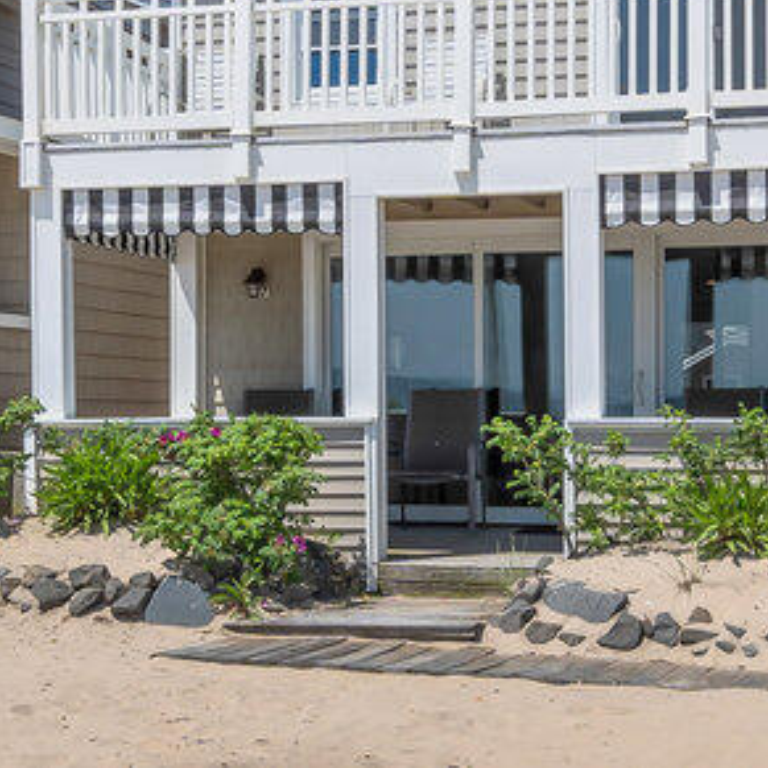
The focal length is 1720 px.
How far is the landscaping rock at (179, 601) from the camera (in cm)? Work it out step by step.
Endpoints: (144, 613), (215, 613)
Real size: about 39.9 cm
Apparent size = 215 - 144 = 71 px
Distance = focal length * real size / apparent size = 1720 * 39.9 / 71 = 966.6 cm
